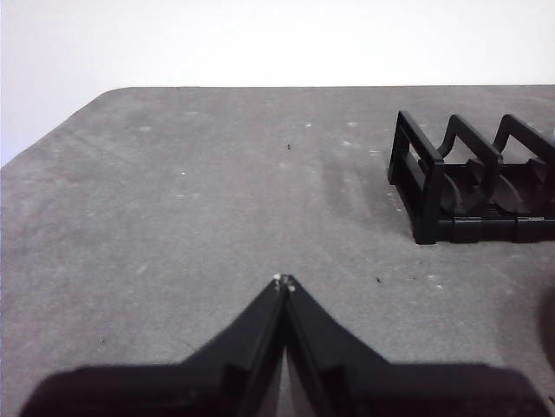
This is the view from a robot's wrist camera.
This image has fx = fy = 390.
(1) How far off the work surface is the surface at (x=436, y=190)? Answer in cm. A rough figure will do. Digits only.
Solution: 5
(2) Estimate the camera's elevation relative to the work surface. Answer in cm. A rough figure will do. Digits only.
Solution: 21
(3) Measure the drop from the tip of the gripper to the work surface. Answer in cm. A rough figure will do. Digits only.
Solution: 12
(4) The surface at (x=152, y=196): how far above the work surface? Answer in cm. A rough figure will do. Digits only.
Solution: 0
